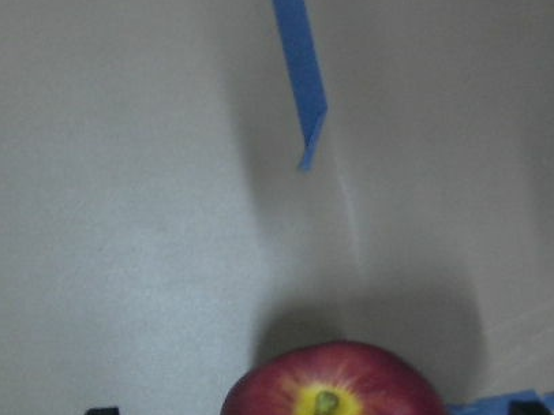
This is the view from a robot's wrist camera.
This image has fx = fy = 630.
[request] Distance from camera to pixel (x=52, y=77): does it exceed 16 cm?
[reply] Yes
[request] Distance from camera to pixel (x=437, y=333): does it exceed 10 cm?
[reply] Yes
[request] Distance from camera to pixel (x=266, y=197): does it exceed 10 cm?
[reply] Yes
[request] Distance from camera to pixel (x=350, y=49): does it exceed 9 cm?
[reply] Yes
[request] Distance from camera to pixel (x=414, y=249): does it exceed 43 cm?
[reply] No
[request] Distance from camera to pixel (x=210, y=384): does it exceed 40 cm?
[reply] No
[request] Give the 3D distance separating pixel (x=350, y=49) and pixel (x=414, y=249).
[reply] 7.0 cm
